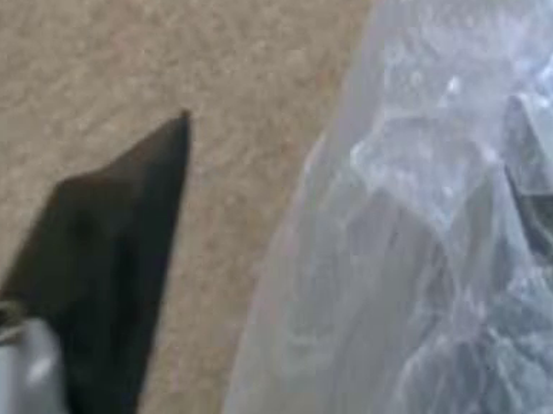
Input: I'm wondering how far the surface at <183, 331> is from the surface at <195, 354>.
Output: 0.9cm.
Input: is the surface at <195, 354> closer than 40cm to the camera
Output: Yes.
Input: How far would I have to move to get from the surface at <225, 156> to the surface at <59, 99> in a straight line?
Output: 7.5cm.
